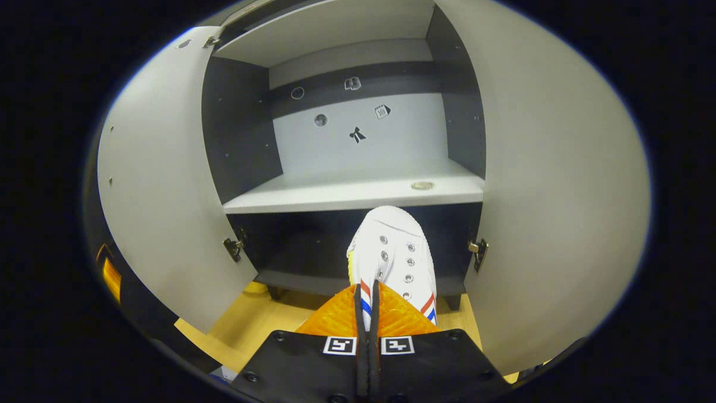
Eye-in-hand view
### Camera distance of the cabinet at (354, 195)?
267 millimeters.

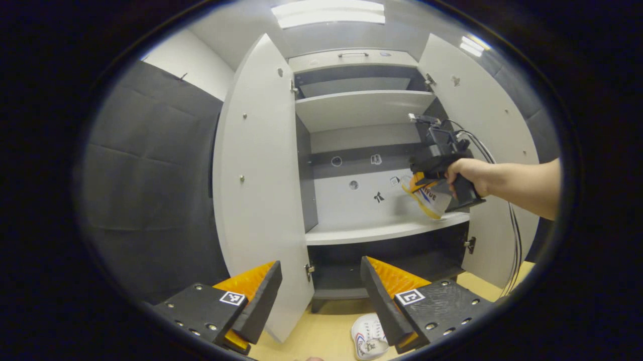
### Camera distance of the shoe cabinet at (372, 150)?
619 millimeters.

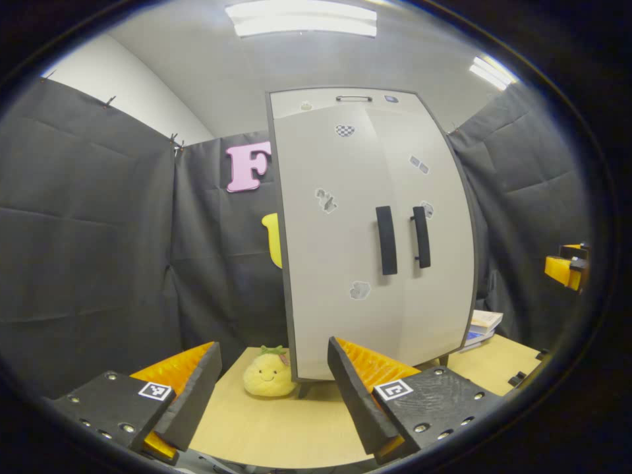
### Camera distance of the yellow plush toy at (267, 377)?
510 millimeters.

